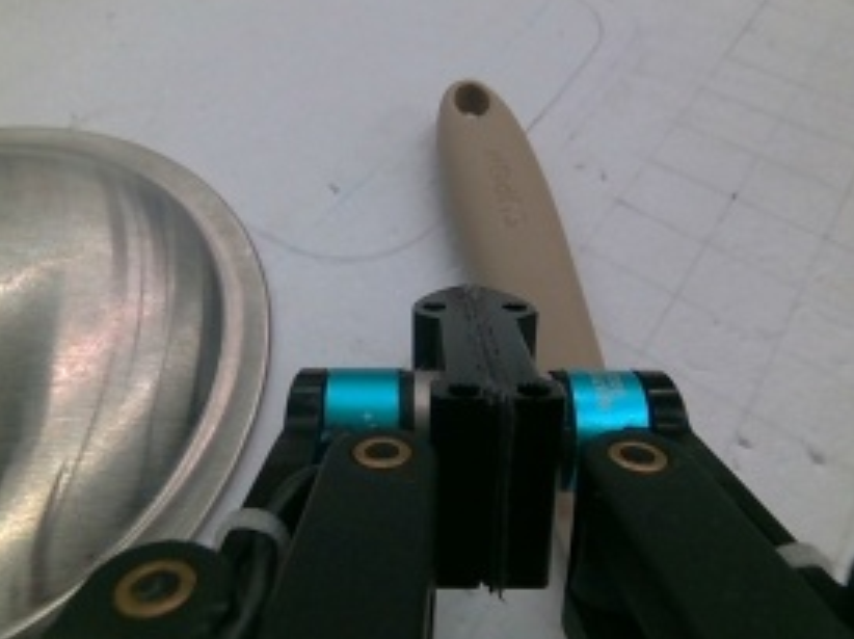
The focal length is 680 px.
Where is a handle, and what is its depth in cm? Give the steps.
Location: (500, 201)
Edge pixels: (465, 246), (557, 216)
Size in the image = √((557 - 465)² + (246 - 216)²) = 97 px
Real size ≈ 2.3 cm
Distance from the camera = focal length · real size / size in the image = 680 · 2.3 / 97 = 16.1 cm
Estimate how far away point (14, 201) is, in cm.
16.4
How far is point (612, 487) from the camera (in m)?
0.063
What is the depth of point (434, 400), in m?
0.074
